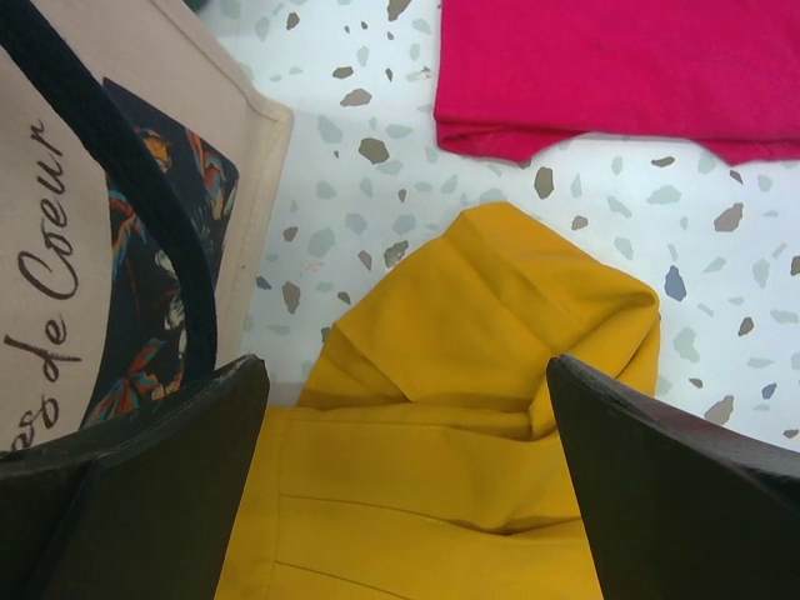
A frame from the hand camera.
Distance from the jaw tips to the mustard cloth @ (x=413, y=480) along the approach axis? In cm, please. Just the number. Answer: 1.5
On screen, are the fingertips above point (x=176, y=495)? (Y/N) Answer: Y
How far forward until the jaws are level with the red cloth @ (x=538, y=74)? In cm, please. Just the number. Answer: 22.3
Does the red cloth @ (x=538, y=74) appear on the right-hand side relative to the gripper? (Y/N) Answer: Y
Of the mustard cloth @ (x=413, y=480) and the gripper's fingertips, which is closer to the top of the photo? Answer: the gripper's fingertips
